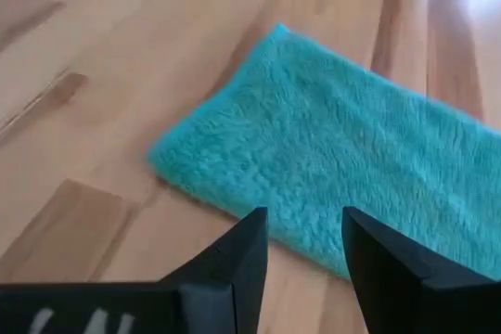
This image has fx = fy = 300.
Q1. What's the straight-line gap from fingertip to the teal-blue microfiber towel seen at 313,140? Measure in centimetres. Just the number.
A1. 7.5

